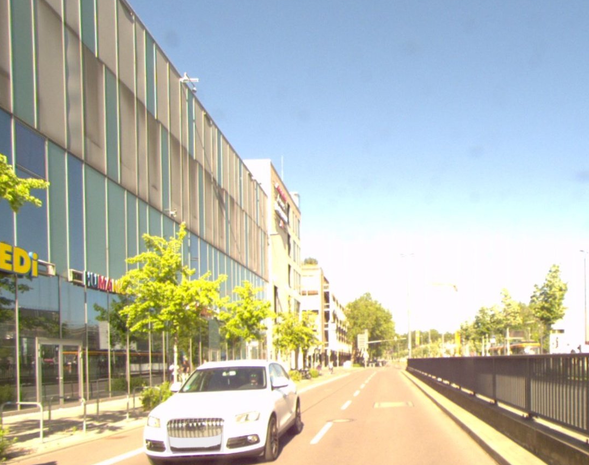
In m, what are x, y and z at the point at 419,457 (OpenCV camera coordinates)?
(2.05, 3.65, 7.45)

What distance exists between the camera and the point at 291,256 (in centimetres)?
5909

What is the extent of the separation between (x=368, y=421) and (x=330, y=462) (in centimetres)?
501

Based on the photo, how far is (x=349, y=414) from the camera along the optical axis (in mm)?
13888

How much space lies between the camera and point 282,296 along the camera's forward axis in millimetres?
53141

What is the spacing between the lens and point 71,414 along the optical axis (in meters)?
16.6

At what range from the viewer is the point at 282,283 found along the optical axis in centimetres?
5333

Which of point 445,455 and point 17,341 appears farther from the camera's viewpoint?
point 17,341

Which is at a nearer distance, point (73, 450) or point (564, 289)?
point (73, 450)

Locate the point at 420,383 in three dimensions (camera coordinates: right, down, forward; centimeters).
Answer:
(677, 793, 2513)

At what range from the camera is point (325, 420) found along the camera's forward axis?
42.5 feet

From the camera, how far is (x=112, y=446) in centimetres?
1097

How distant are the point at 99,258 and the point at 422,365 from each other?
19.5 metres

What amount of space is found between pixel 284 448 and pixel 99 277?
14.0m

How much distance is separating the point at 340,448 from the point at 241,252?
106ft

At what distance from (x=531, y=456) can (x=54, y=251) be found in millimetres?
17189

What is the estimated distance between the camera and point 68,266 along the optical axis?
1944 centimetres

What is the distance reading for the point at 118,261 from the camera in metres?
22.7

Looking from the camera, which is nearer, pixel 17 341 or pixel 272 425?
pixel 272 425

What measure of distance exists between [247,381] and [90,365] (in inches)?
457

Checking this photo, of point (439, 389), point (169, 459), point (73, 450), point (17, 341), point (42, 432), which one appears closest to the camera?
point (169, 459)

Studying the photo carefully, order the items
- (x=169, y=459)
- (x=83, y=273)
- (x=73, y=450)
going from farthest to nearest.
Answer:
(x=83, y=273), (x=73, y=450), (x=169, y=459)

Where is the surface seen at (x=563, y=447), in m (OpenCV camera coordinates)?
(3.23, 2.50, 5.14)
